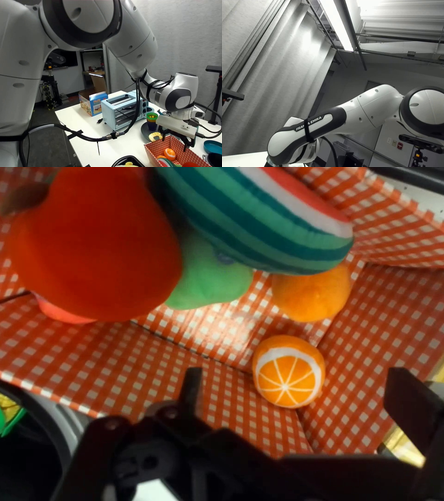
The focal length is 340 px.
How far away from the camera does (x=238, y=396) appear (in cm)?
26.3

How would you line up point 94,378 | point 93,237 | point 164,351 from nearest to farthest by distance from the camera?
1. point 93,237
2. point 94,378
3. point 164,351

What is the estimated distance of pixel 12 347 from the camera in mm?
194

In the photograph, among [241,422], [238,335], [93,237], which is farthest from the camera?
[238,335]

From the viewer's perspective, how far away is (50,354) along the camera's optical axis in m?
0.203

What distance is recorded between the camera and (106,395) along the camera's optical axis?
202 mm

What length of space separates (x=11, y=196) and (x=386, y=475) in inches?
6.85

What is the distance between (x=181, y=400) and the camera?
4.95 inches

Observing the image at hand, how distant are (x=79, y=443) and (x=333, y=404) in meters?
0.199

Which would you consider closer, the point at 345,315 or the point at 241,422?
the point at 241,422

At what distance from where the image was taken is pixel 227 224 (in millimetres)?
173

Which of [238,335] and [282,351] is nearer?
[282,351]

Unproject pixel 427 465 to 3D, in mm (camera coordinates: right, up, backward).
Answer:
(50, -32, -81)

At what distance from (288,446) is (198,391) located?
137 mm

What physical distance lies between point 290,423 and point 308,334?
75mm

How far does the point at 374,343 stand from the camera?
0.240m

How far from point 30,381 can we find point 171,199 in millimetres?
122

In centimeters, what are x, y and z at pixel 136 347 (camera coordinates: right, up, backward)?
(-6.3, -0.9, -25.2)

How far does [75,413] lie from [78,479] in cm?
11.9

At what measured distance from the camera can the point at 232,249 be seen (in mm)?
184

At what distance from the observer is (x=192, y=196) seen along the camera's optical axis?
0.548 feet

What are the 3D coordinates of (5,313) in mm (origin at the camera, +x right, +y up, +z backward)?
(-132, 13, -209)

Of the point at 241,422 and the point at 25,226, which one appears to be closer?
the point at 25,226
